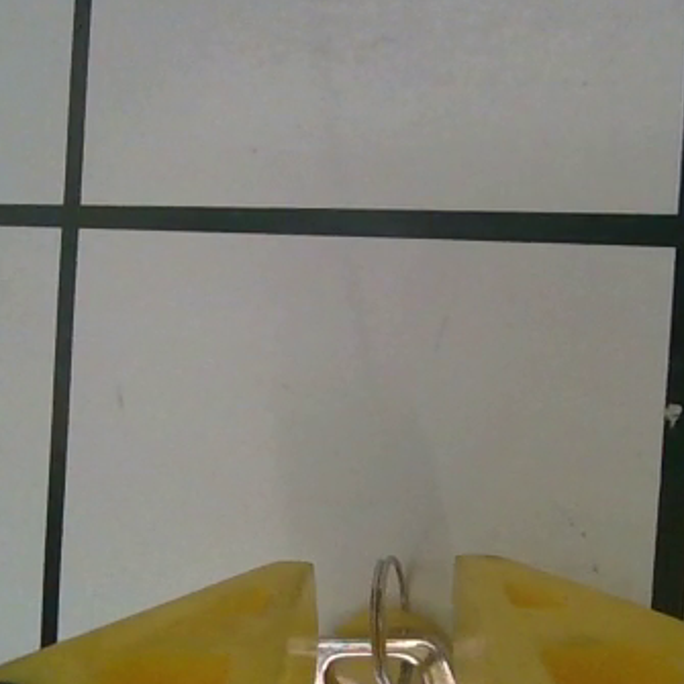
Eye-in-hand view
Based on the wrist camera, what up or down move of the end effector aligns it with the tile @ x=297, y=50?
up by 2.1 in
